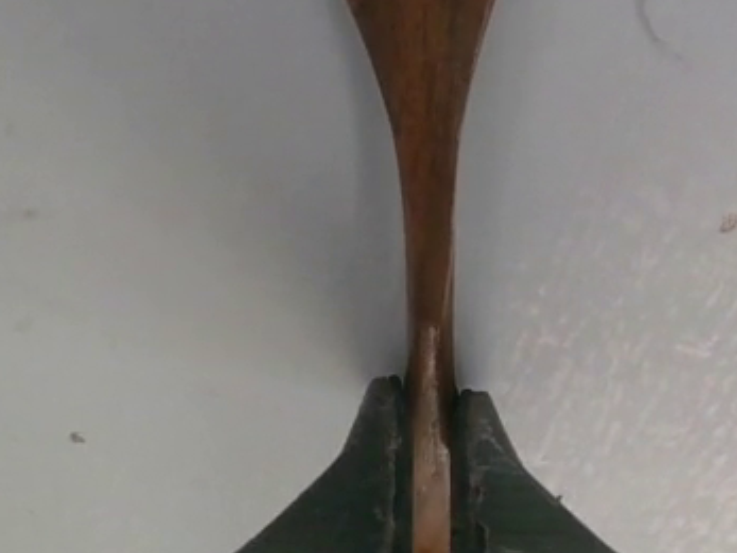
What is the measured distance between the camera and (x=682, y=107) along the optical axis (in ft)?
0.369

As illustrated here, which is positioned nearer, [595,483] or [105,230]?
[105,230]

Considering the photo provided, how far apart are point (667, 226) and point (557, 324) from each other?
24 mm

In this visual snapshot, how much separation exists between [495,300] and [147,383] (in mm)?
60

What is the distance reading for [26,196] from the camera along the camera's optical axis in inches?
5.09

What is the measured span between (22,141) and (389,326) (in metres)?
0.057

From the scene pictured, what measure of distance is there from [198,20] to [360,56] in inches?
0.76

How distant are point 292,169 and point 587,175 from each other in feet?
0.129

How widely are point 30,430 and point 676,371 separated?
0.362ft

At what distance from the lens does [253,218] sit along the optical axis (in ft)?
0.423

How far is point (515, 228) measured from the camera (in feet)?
0.416

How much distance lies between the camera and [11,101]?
0.119 meters

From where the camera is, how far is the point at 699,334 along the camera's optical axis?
0.137 m

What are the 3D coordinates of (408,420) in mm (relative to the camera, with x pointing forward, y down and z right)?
(123, 19, 6)

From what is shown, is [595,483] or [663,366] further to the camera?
[595,483]

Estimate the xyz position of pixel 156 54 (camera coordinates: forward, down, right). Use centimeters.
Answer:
(11.3, -2.7, -2.5)

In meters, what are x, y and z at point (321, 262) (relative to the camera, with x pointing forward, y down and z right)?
(0.133, -0.002, -0.006)

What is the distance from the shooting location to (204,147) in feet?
0.400

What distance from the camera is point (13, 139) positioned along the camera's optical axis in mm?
123

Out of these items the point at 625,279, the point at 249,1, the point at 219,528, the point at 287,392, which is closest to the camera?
the point at 249,1

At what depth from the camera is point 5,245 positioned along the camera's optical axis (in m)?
0.135

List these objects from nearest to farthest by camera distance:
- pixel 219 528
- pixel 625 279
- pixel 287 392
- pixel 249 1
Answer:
pixel 249 1 → pixel 625 279 → pixel 287 392 → pixel 219 528

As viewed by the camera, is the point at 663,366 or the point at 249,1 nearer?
the point at 249,1
